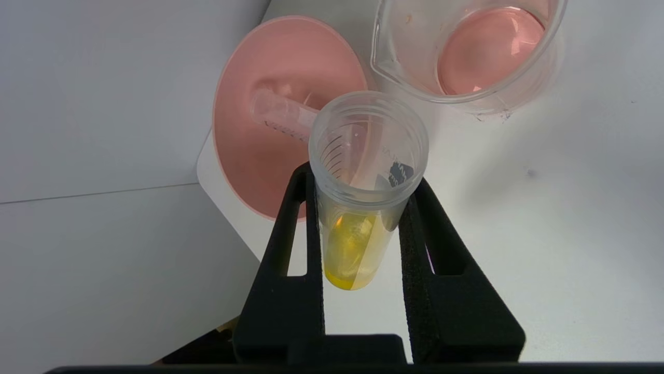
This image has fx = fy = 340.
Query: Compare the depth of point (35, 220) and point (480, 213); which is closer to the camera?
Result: Point (480, 213)
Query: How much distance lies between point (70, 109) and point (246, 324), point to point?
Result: ~294mm
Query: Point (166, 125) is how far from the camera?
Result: ~348mm
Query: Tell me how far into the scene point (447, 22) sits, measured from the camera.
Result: ~247mm
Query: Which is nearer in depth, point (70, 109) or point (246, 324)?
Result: Point (246, 324)
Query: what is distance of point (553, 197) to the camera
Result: ~224mm
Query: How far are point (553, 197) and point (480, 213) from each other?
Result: ~47mm
